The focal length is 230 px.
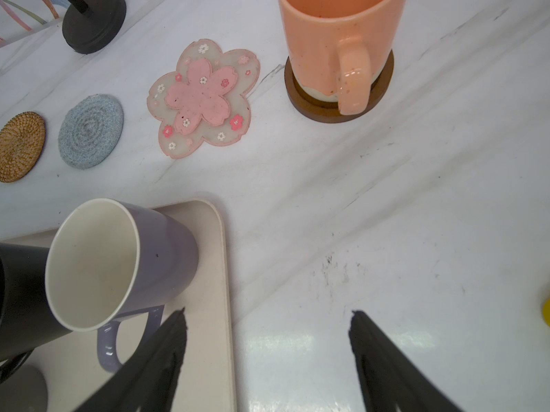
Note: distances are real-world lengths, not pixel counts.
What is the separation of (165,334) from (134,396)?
0.062ft

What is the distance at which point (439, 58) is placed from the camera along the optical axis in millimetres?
225

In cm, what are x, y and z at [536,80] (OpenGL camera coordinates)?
(22.6, 10.2, -20.4)

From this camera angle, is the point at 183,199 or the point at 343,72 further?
the point at 183,199

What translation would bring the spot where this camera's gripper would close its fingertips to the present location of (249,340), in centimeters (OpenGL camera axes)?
(-2.0, -7.0, -12.1)

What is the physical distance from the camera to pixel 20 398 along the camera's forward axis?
0.23 meters

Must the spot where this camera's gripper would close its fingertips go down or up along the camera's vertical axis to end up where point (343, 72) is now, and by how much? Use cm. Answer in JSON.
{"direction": "up", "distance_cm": 12.4}

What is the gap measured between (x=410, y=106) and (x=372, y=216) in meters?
0.11

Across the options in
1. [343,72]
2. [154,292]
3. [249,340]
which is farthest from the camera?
[249,340]

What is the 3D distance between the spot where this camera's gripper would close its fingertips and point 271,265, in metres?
0.13

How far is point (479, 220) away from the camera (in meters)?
0.20

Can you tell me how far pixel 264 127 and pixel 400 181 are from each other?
0.15 m

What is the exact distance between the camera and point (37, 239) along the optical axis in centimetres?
29.2

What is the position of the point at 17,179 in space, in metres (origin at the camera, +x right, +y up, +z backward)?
(-0.379, 0.037, -0.323)

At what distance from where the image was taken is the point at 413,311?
194 mm

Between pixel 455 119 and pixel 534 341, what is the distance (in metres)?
0.17

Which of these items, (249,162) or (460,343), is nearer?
(460,343)

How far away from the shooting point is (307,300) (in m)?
0.21

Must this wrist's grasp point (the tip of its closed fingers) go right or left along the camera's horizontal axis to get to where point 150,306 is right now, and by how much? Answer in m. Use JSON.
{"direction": "left", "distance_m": 0.096}

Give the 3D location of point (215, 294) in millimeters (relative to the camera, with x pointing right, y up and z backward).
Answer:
(-59, -81, -229)

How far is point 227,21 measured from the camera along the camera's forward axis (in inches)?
11.53

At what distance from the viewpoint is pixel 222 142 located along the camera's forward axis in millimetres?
260

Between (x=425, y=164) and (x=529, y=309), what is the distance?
121 mm

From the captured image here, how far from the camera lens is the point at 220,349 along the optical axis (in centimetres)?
21.9

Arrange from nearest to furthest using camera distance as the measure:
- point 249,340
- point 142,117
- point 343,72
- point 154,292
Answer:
point 343,72 → point 154,292 → point 249,340 → point 142,117

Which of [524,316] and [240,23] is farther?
[240,23]

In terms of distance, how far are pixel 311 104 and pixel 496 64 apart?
0.17m
